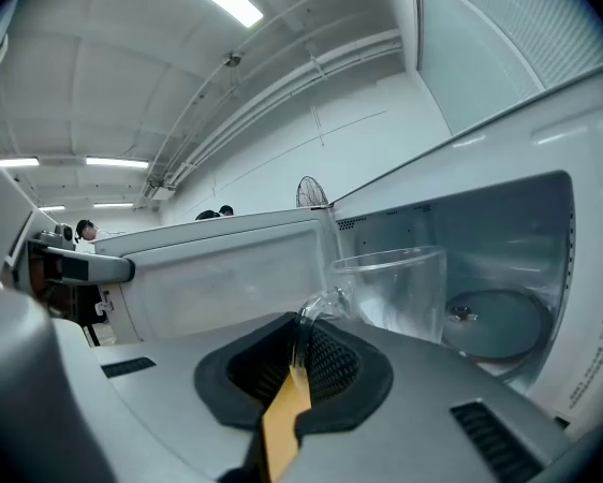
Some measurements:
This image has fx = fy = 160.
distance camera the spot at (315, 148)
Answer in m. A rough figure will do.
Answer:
Around 1.9m
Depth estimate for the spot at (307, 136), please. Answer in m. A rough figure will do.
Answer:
Around 2.0m
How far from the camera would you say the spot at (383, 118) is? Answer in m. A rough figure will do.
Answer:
Around 1.5m
